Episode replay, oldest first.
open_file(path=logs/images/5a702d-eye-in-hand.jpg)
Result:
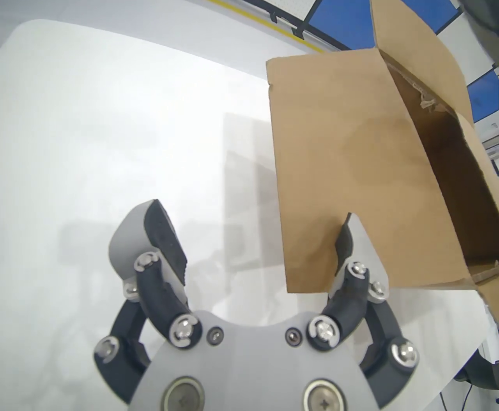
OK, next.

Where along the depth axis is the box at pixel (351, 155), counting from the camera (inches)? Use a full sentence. The box at pixel (351, 155) lies at roughly 5.4 in from the camera.
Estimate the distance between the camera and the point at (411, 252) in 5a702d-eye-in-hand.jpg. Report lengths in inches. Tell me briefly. The point at (411, 252) in 5a702d-eye-in-hand.jpg sits 4.4 in from the camera.
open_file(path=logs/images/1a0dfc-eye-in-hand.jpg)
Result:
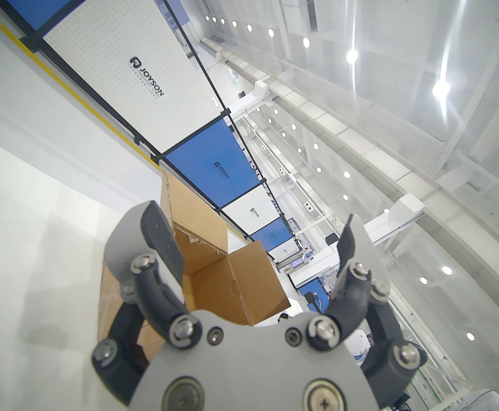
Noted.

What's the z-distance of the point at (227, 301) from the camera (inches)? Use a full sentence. Looking through the camera, the point at (227, 301) is about 21.8 in away.
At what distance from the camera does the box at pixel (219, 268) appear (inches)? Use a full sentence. In this image, the depth of the box at pixel (219, 268) is roughly 24.2 in.
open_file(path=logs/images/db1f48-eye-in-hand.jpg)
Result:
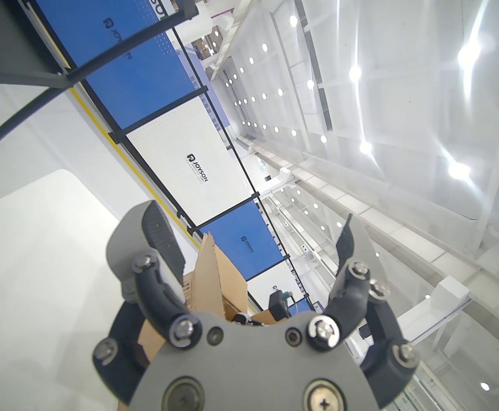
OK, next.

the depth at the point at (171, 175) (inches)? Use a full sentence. From where the picture was taken, the point at (171, 175) is about 96.8 in away.
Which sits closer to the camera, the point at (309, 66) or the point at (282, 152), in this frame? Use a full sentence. The point at (309, 66) and the point at (282, 152) differ in depth, and the closer of them is the point at (309, 66).
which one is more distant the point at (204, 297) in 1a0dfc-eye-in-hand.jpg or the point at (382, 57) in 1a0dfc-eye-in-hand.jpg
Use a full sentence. Comparing the point at (204, 297) in 1a0dfc-eye-in-hand.jpg with the point at (382, 57) in 1a0dfc-eye-in-hand.jpg, the object at greater depth is the point at (382, 57) in 1a0dfc-eye-in-hand.jpg.
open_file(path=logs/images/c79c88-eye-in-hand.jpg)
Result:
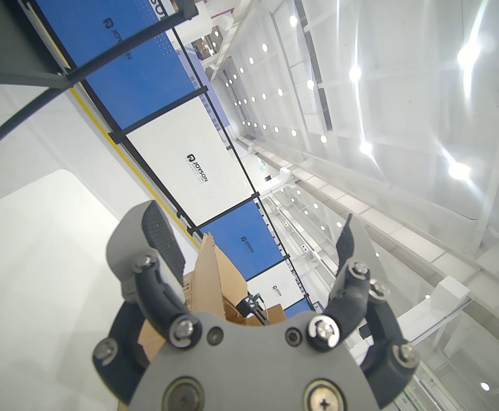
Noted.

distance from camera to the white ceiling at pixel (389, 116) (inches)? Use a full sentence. Measured from the camera, the white ceiling at pixel (389, 116) is 225.7 in away.
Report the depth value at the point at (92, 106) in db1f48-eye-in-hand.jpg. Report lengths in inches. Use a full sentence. Relative to the camera, the point at (92, 106) in db1f48-eye-in-hand.jpg sits at a depth of 77.5 in.
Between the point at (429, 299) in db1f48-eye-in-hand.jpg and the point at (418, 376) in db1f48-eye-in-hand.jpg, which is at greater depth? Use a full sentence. Of the point at (429, 299) in db1f48-eye-in-hand.jpg and the point at (418, 376) in db1f48-eye-in-hand.jpg, the one sitting further away is the point at (418, 376) in db1f48-eye-in-hand.jpg.
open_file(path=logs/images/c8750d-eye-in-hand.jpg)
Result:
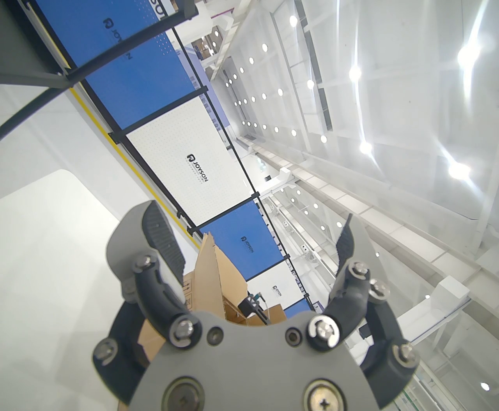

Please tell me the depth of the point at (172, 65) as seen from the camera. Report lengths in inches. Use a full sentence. The point at (172, 65) lies at roughly 72.5 in from the camera.
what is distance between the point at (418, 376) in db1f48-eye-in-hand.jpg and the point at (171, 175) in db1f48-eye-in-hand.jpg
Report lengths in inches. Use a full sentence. The actual distance between the point at (418, 376) in db1f48-eye-in-hand.jpg and the point at (171, 175) in db1f48-eye-in-hand.jpg is close to 481.4 in.
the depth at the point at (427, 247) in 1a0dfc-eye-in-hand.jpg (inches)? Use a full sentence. The point at (427, 247) in 1a0dfc-eye-in-hand.jpg has a depth from the camera of 292.1 in.
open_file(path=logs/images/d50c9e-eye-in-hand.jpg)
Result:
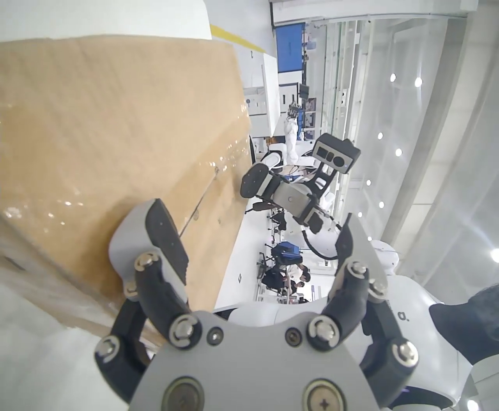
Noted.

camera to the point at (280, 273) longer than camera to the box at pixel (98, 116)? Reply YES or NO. YES
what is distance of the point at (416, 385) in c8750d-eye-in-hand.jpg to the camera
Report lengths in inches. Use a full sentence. In camera coordinates, the point at (416, 385) in c8750d-eye-in-hand.jpg has a depth of 237.0 in.
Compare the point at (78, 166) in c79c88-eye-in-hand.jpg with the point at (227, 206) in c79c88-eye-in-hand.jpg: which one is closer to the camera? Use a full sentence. Of the two, the point at (78, 166) in c79c88-eye-in-hand.jpg and the point at (227, 206) in c79c88-eye-in-hand.jpg, the one nearest the camera is the point at (78, 166) in c79c88-eye-in-hand.jpg.
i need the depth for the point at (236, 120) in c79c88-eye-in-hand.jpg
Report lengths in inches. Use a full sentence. The distance between the lens and the point at (236, 120) in c79c88-eye-in-hand.jpg is 496.7 in.
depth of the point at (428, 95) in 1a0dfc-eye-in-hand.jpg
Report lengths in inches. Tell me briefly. The point at (428, 95) in 1a0dfc-eye-in-hand.jpg sits 229.7 in from the camera.
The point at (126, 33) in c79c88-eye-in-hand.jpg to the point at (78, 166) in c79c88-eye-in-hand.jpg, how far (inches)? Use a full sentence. Going straight from the point at (126, 33) in c79c88-eye-in-hand.jpg to the point at (78, 166) in c79c88-eye-in-hand.jpg covers 52.4 in.
